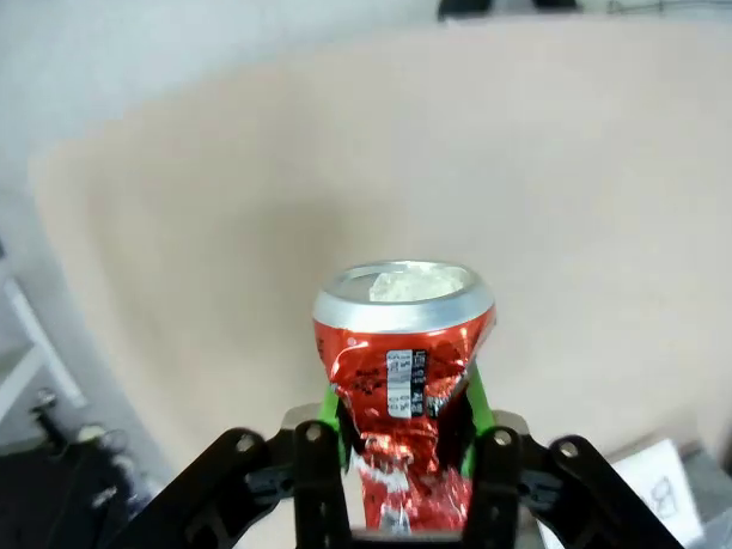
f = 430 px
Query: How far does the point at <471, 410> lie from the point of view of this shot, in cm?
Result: Approximately 11.7cm.
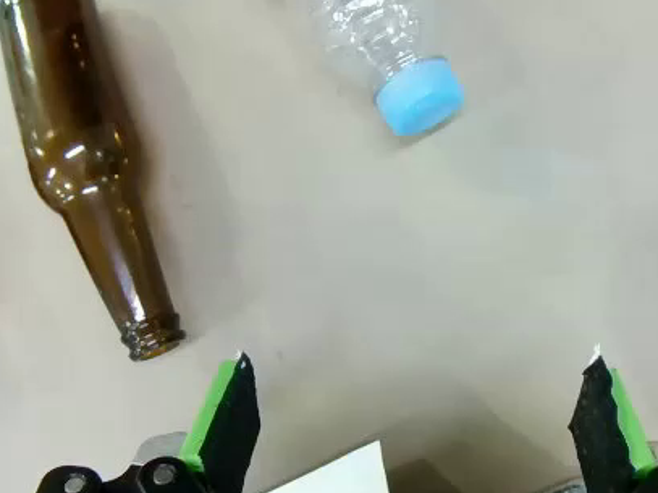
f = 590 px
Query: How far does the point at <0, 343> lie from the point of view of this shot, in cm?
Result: Approximately 28.8cm.
